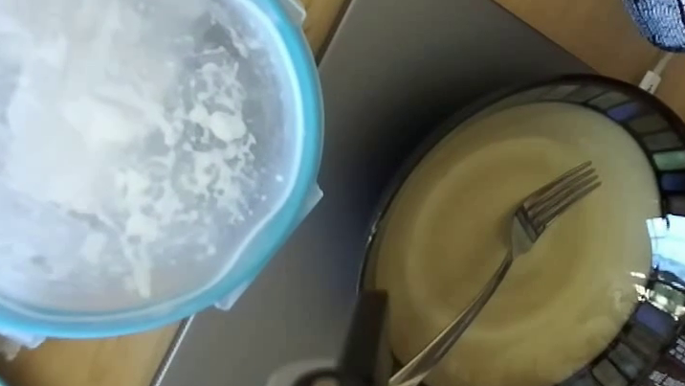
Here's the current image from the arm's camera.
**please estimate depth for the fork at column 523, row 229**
37.4 centimetres

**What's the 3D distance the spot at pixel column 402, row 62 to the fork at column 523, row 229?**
11.1 centimetres

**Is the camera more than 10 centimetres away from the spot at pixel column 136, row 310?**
yes

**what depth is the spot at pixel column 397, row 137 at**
36.4 centimetres

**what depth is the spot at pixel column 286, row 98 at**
27.5 centimetres

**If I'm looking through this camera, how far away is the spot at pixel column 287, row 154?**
28.5 centimetres

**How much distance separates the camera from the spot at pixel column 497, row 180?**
36.5 centimetres

